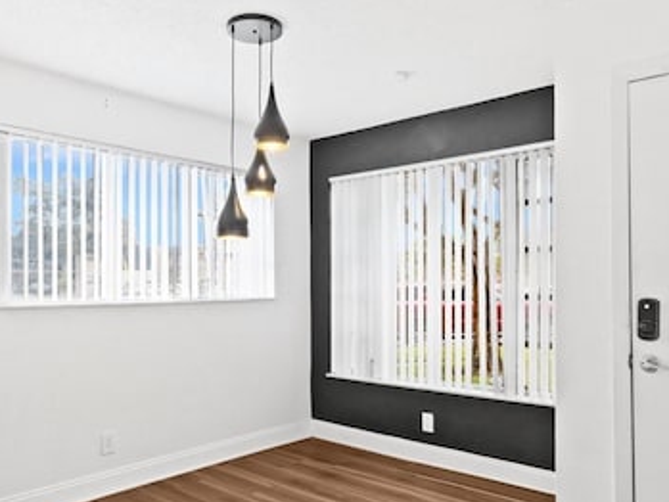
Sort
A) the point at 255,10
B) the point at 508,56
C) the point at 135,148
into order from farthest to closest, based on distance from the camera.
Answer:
the point at 135,148
the point at 508,56
the point at 255,10

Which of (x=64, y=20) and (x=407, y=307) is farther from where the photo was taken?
(x=407, y=307)

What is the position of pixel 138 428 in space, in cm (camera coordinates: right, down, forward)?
(-128, 116, 397)

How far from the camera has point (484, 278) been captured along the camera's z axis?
13.6 feet

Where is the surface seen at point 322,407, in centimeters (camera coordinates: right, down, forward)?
(-10, 131, 514)

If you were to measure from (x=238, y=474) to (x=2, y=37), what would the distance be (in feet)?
9.89

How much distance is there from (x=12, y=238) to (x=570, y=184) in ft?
9.74

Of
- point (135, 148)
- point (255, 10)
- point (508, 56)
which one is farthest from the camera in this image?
point (135, 148)

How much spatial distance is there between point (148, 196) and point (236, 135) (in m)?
0.94

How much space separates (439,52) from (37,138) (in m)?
2.36

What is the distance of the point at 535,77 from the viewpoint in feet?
12.2

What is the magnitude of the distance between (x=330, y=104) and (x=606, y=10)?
6.51ft

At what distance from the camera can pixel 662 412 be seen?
2.54 m

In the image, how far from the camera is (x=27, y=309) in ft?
11.3

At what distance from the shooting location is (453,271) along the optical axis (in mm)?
4307

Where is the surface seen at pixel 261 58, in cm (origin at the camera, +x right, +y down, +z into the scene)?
(-41, -108, 341)

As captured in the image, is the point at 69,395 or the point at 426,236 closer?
the point at 69,395

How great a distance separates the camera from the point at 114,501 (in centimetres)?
365

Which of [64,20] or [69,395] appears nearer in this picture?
[64,20]

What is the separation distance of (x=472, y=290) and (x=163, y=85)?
2441 millimetres

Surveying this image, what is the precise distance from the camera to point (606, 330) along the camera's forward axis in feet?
8.77

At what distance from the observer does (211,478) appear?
4088 millimetres

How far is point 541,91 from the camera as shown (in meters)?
3.92
